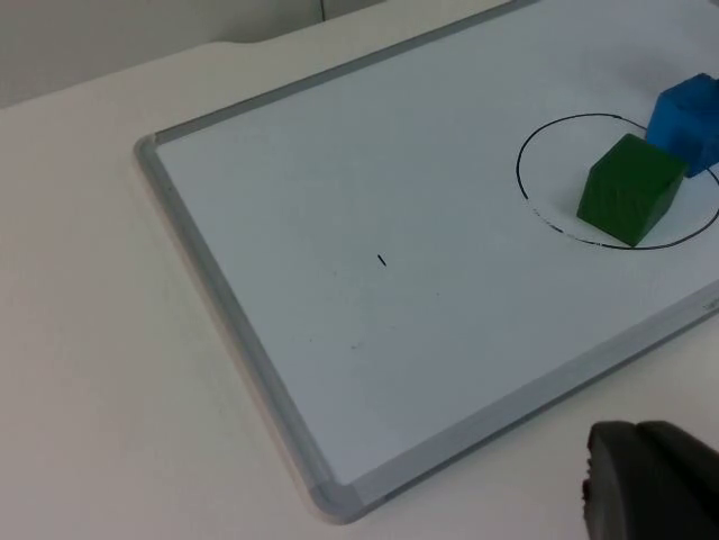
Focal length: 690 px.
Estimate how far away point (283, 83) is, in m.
0.662
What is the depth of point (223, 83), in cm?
66.8
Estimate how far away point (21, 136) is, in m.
0.631
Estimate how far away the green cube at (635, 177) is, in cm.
47.2
